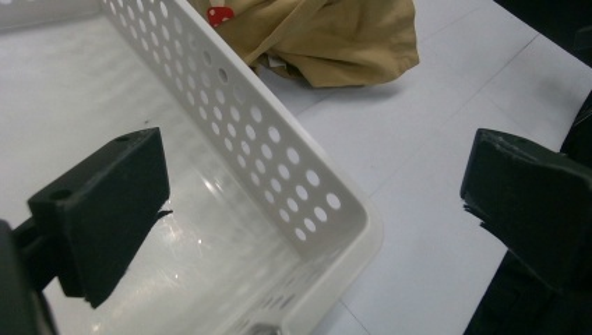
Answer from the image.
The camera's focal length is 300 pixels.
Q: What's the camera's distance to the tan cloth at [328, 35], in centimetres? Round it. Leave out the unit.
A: 26
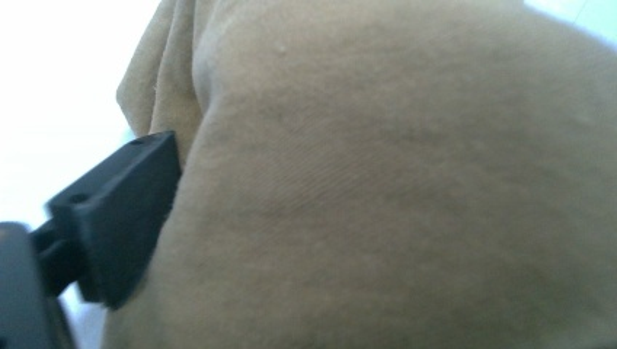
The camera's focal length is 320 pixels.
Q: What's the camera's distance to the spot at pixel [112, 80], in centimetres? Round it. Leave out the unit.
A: 12
